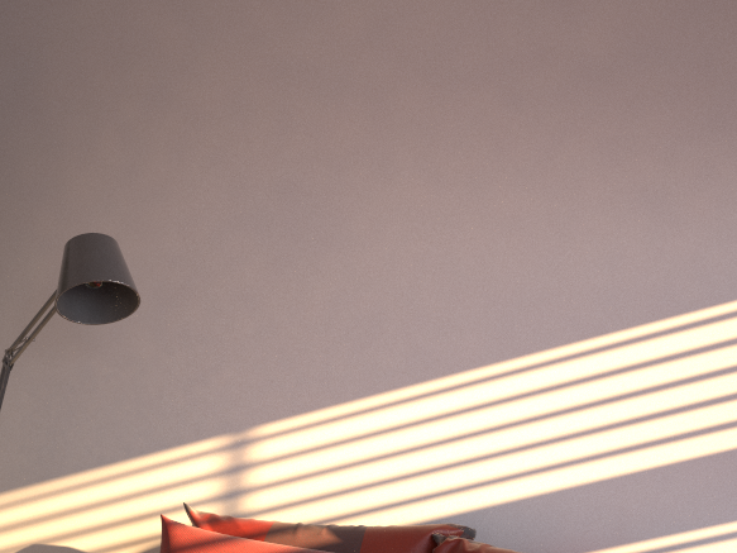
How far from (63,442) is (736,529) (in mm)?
1881

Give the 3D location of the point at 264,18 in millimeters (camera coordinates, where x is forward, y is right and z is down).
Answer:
(3279, -294, -723)

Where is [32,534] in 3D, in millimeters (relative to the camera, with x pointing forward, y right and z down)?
(3223, -989, 755)

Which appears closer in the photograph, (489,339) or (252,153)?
(489,339)

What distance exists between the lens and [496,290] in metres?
2.96

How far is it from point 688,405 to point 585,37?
99 centimetres

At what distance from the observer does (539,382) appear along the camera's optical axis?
2.89 metres

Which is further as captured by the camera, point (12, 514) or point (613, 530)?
point (12, 514)

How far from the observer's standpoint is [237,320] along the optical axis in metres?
3.15

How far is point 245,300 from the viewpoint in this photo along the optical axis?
3.16 m

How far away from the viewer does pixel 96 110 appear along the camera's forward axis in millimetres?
3385

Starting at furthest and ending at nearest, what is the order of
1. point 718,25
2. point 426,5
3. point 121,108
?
point 121,108 → point 426,5 → point 718,25

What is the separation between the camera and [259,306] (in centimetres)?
314

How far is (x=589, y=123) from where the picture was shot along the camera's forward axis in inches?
117

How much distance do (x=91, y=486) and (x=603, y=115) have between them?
1.75 meters

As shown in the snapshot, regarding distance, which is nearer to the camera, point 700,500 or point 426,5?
point 700,500

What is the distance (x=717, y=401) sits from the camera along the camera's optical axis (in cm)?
276

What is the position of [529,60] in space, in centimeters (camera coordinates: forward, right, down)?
(304, 42, -56)

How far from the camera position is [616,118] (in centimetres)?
295

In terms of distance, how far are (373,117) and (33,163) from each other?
1.06 m

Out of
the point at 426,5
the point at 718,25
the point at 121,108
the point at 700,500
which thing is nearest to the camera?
the point at 700,500

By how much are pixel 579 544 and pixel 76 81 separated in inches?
78.1

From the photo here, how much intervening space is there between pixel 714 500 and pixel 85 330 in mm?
1818
